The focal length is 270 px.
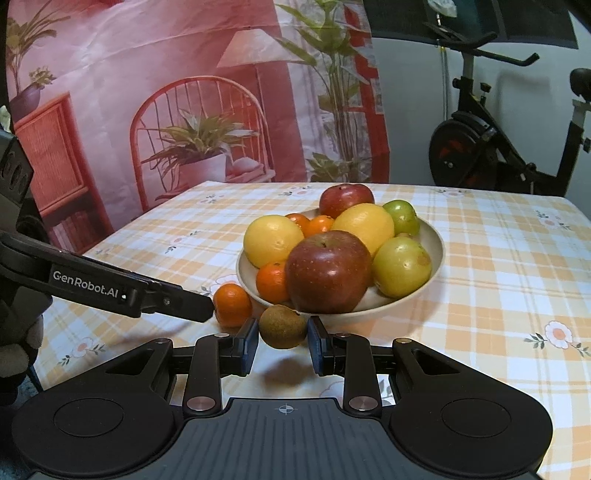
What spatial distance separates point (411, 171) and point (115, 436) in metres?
1.669

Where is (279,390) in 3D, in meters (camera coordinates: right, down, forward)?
(-0.003, 0.084, 0.161)

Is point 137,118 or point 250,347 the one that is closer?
point 250,347

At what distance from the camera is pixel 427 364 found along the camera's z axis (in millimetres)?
75

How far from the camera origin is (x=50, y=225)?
0.579 meters

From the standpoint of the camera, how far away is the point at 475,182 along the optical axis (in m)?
1.024

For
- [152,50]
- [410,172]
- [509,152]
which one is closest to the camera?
[152,50]

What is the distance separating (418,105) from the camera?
124.0 cm

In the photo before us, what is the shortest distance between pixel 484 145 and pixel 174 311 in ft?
4.176

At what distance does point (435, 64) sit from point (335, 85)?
0.934m

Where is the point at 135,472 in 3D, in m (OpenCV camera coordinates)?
(-0.027, 0.040, 0.034)

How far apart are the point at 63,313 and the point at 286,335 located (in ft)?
1.106

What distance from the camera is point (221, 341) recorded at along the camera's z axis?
97mm

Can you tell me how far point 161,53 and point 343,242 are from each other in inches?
29.64

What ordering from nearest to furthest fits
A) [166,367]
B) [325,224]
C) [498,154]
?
[166,367], [325,224], [498,154]

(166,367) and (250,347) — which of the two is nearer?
(166,367)

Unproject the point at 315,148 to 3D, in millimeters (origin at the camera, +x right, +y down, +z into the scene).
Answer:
(109, -369, 872)

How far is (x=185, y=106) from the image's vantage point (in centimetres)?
64.3

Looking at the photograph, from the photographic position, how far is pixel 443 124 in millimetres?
1080

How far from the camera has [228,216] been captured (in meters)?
0.448

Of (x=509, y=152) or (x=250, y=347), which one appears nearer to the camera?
(x=250, y=347)

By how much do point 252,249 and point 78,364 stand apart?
0.213 metres

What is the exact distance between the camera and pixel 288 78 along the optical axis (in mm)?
728
